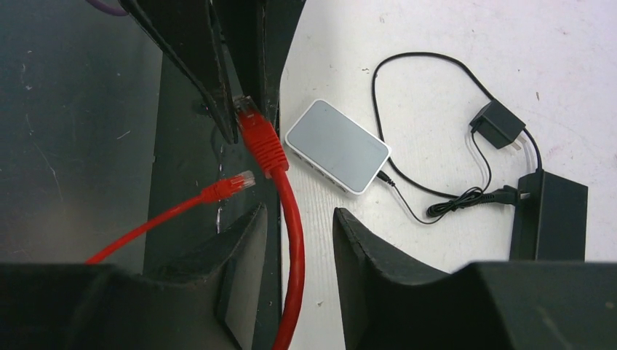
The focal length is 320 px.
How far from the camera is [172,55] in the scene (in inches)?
3.86

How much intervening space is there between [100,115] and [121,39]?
9.8cm

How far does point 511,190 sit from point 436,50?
203 millimetres

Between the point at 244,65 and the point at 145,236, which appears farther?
the point at 145,236

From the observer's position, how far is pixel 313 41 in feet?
1.307

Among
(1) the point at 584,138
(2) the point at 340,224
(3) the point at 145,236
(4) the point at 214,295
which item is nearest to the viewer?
(4) the point at 214,295

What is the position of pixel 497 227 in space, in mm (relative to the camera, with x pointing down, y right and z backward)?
(61, 221, -362)

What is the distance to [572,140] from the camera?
16.05 inches

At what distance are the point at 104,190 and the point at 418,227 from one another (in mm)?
334

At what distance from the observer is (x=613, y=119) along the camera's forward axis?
0.425 meters

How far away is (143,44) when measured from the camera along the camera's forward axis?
36.8 centimetres

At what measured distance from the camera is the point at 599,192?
392 millimetres

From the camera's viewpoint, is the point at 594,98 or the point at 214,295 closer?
the point at 214,295

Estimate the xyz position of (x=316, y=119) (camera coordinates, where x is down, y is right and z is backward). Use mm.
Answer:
(-60, 12, -346)

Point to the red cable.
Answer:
(295, 241)

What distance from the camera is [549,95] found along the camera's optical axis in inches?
16.64

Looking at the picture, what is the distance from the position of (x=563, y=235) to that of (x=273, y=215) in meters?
0.308

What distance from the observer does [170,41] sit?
3.60 inches
